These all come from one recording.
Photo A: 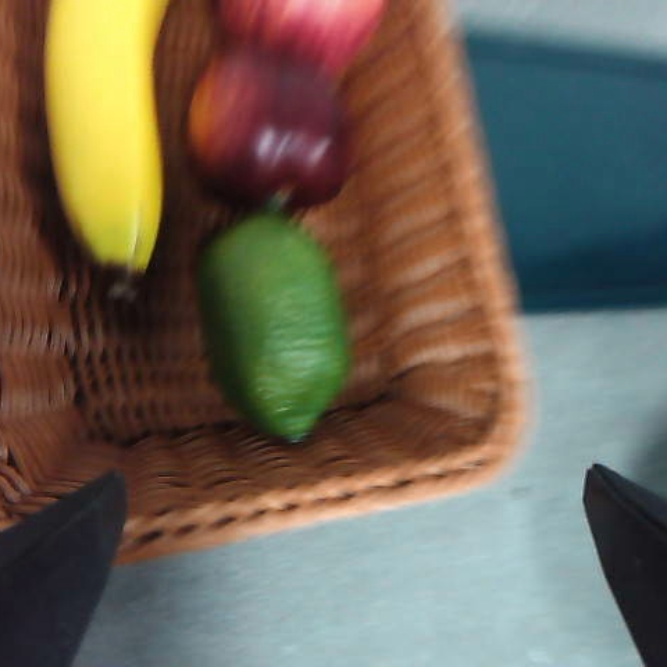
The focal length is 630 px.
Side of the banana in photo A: left.
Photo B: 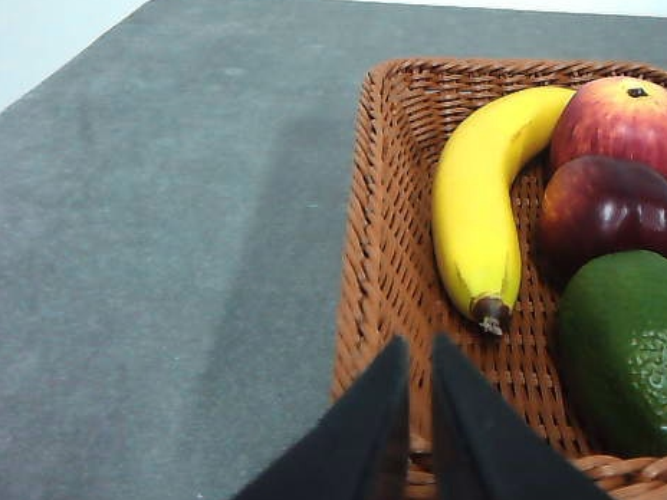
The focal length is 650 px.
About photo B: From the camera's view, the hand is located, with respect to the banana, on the left.
